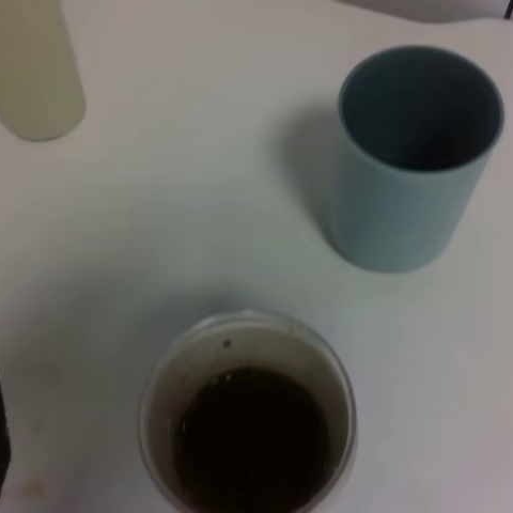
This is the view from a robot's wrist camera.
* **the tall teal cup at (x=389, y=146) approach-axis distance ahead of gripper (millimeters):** 220
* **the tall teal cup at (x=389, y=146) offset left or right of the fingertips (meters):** 0.065 to the right
